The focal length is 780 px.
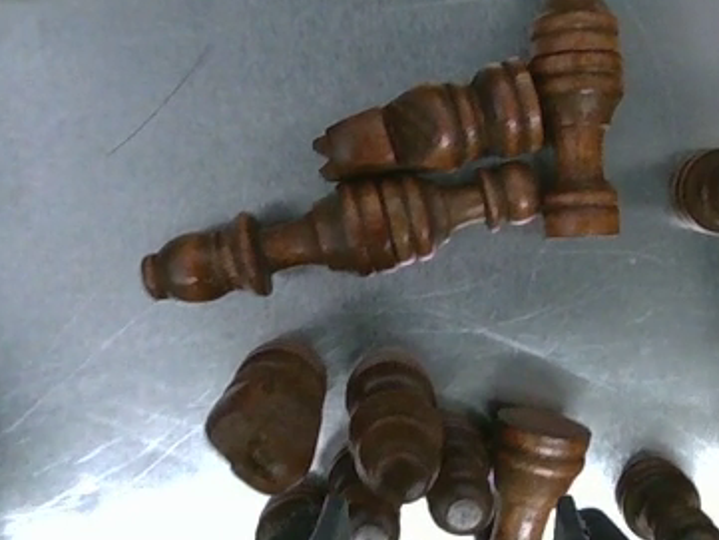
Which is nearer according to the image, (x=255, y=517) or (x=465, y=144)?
(x=465, y=144)

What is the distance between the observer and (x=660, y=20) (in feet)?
0.46

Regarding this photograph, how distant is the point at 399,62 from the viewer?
0.14 metres

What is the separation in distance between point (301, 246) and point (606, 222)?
0.169 feet

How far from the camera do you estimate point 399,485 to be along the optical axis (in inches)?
4.61

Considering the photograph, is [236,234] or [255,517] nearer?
[236,234]

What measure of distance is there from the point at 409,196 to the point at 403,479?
45 mm

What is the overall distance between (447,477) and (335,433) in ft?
0.09

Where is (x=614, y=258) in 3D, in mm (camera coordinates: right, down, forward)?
(49, -2, 146)

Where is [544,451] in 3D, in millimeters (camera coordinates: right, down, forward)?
(33, 32, 135)

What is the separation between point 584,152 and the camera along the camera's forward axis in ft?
0.43

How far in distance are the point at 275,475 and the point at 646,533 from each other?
0.243ft

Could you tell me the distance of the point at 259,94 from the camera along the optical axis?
142 millimetres

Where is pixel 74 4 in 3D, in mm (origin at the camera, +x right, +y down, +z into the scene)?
(-49, -46, 141)

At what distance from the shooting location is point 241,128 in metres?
0.14

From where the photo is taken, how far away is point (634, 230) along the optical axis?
0.14m

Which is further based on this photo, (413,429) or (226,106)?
(226,106)

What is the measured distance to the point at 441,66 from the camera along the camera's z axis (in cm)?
14.1

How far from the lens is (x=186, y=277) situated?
13.3 cm

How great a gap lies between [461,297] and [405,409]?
1.17 inches
